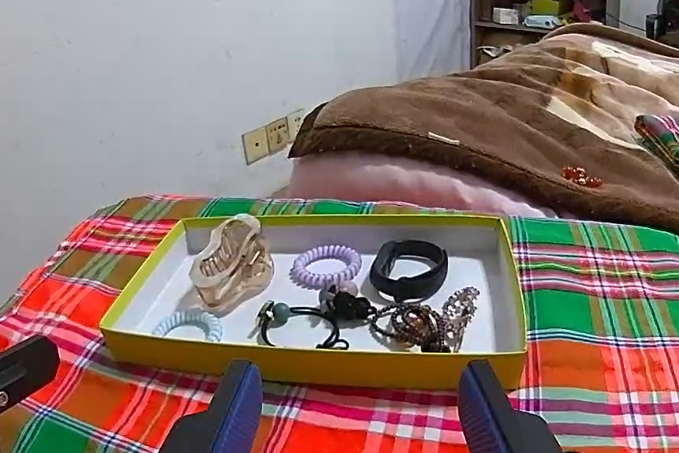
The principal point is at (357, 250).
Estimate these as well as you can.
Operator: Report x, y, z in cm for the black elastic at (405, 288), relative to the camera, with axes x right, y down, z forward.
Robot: (3.5, 2.6, 33.9)
